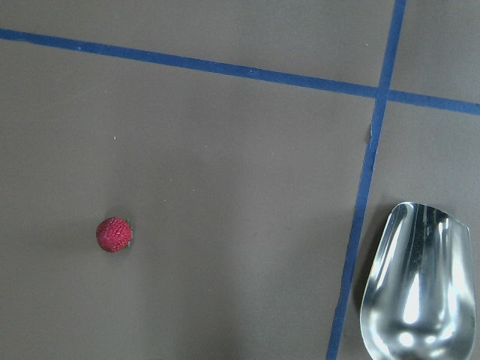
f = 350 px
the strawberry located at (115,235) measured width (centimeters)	3.1
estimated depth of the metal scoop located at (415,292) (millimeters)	310
